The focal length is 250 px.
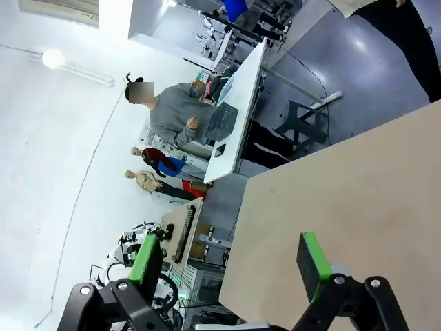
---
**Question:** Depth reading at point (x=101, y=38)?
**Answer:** 382 cm

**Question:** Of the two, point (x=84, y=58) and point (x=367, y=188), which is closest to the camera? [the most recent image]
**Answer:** Point (x=367, y=188)

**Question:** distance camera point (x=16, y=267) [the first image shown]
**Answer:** 336 cm

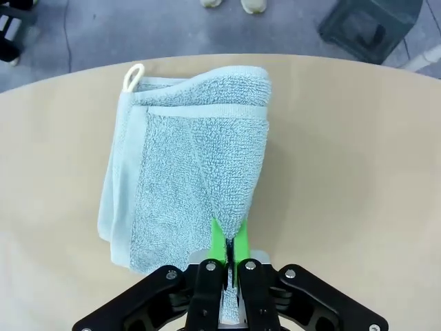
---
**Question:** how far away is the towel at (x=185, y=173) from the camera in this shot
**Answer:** 15 cm

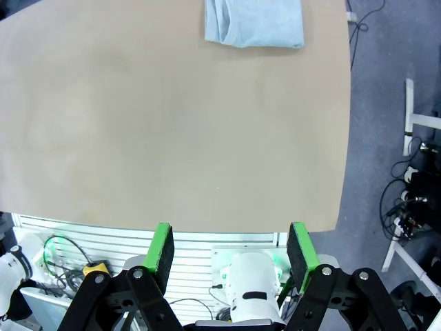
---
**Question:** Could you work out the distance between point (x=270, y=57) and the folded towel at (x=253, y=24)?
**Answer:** 8 cm

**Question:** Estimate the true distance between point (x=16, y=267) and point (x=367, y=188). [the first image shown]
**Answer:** 551 cm

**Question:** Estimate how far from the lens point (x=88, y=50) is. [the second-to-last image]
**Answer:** 121 cm

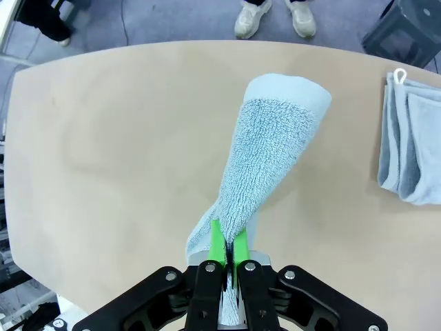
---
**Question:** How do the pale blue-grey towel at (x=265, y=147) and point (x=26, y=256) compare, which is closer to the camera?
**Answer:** The pale blue-grey towel at (x=265, y=147)

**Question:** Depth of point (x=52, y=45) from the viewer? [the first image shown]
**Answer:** 382 cm

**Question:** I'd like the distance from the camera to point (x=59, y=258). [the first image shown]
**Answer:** 380 cm

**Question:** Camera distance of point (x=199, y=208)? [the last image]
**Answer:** 39 cm

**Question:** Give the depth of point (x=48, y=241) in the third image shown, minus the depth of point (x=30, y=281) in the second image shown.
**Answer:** 42 cm

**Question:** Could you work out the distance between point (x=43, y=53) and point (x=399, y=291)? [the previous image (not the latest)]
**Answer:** 258 cm

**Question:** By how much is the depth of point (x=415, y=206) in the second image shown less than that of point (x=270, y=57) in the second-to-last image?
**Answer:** 24 cm

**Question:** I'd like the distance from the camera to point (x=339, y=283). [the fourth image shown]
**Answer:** 34 cm

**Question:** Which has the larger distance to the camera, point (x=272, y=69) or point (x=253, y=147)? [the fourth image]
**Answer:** Point (x=272, y=69)

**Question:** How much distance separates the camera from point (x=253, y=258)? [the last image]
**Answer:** 12 cm

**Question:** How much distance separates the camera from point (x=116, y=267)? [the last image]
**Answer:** 44 cm

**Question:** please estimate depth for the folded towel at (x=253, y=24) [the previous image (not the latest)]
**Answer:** 40 cm

